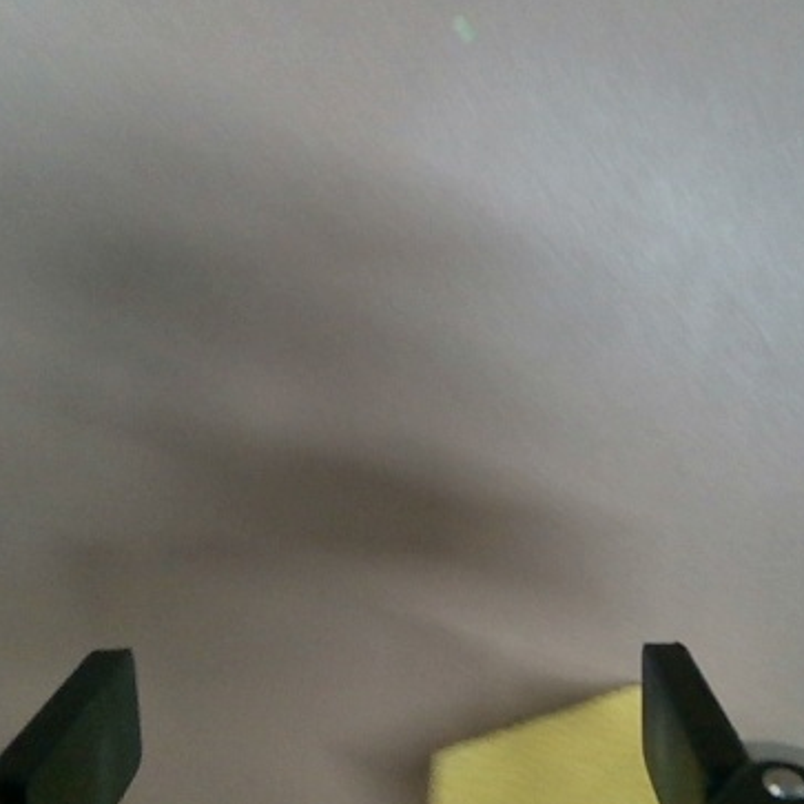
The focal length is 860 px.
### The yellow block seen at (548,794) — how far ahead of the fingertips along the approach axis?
27 millimeters

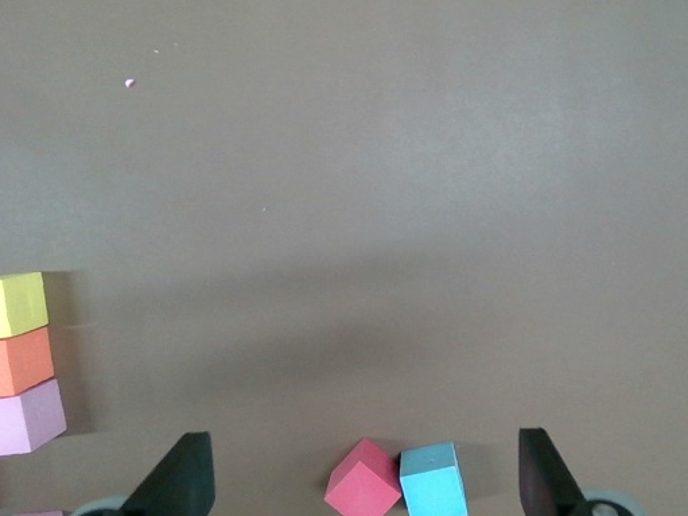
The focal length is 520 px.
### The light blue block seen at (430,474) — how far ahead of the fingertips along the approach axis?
364 millimeters

